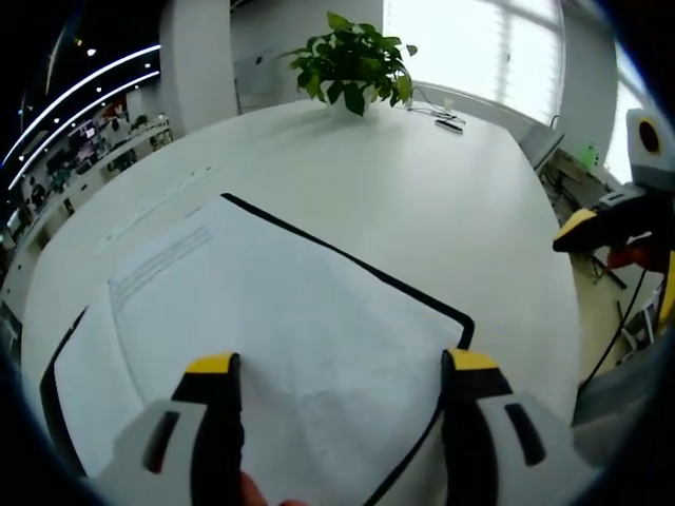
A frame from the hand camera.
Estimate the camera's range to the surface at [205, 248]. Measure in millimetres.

Somewhere near 183 mm.

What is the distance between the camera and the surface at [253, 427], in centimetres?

Around 9 cm.

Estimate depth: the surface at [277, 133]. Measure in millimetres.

That's 488 mm.

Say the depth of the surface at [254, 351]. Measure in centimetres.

12 cm from the camera.

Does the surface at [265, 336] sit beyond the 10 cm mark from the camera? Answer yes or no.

yes

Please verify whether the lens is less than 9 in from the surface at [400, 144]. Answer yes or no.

no

